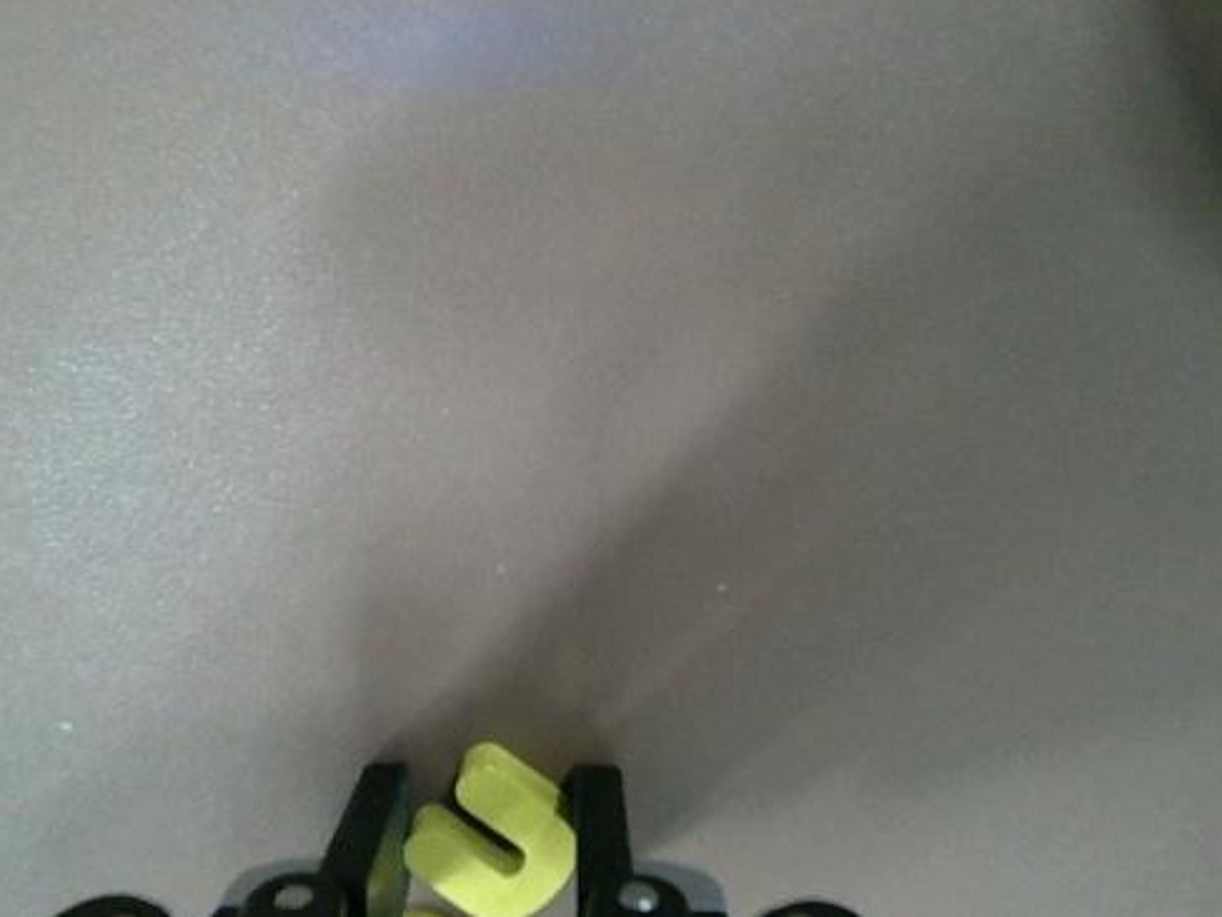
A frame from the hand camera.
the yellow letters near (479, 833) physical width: 2.3 centimeters.
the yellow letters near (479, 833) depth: 15.6 centimeters.
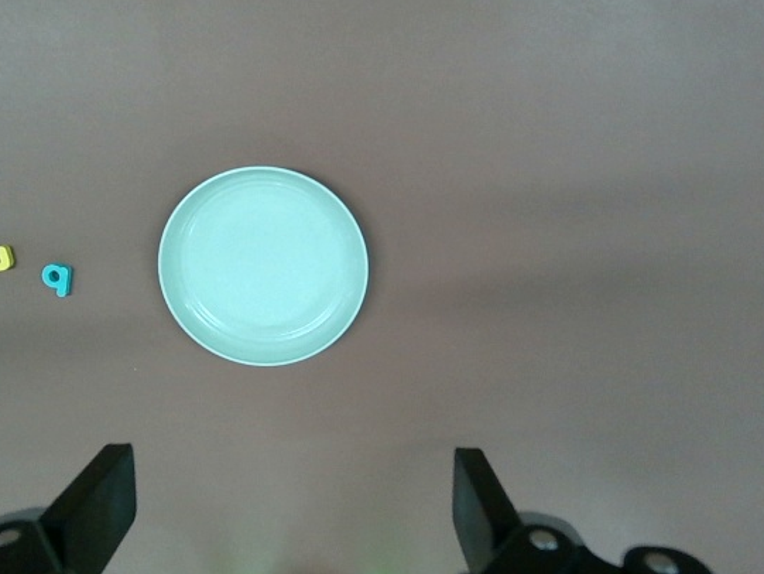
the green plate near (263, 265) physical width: 19.9 centimeters.
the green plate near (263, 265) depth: 53.9 centimeters.
